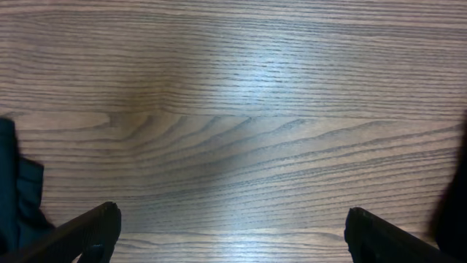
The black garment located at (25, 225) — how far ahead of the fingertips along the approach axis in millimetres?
About 85 millimetres.

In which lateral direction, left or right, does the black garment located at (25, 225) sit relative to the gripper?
Hmm, left.

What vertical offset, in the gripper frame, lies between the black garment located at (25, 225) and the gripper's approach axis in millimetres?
100 millimetres down.

